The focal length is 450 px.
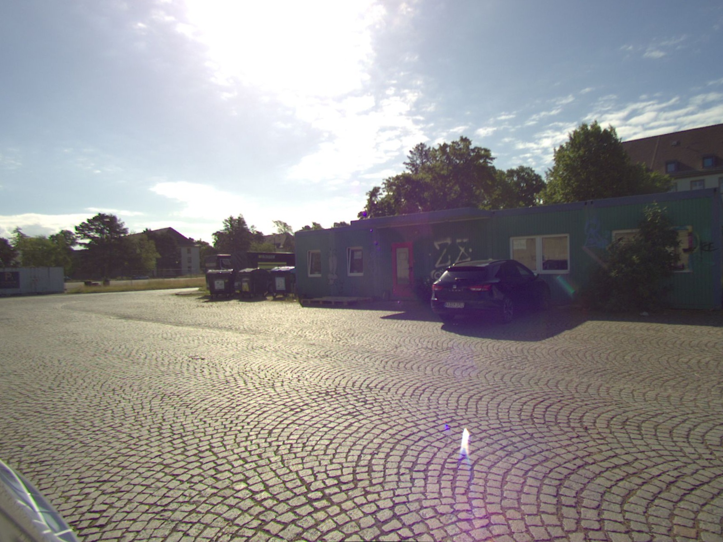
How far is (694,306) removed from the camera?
11.0m

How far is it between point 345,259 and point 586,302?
983cm

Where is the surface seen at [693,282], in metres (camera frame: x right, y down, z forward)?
(8.39, 0.28, 10.97)

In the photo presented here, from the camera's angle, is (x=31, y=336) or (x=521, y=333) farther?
(x=31, y=336)

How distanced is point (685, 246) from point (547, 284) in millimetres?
3635

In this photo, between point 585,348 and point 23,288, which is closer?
point 585,348

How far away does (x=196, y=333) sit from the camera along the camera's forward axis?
37.0 ft

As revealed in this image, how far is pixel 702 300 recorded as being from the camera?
1088 cm

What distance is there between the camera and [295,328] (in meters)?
11.4

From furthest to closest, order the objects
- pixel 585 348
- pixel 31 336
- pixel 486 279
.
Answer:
1. pixel 31 336
2. pixel 486 279
3. pixel 585 348

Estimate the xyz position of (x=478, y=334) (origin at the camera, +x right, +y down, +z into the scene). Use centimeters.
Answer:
(242, 127, 923)

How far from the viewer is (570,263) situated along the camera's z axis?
15.1m

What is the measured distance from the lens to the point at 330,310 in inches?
596

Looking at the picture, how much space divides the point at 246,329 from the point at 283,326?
0.94 metres

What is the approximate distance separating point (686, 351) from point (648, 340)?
919 mm

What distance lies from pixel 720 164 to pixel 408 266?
57562 mm

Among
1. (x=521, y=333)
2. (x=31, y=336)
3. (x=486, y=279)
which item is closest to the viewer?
(x=521, y=333)

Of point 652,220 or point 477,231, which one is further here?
point 477,231

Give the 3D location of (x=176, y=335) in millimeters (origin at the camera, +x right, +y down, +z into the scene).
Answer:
(-4358, 1485, 10907)

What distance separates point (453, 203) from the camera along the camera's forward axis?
147 ft

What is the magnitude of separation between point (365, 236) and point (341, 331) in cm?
803

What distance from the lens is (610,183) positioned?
33.5 meters

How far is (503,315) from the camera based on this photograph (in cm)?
976
